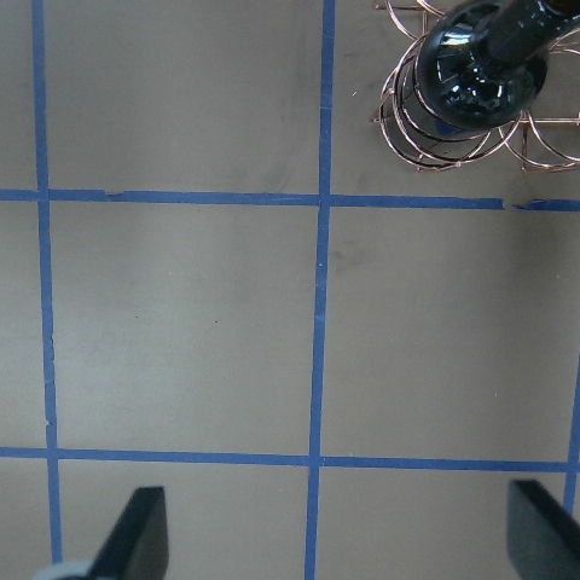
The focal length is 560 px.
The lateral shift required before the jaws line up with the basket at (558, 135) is 212mm right.
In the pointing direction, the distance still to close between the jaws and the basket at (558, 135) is 325mm.
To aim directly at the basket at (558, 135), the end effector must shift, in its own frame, up.
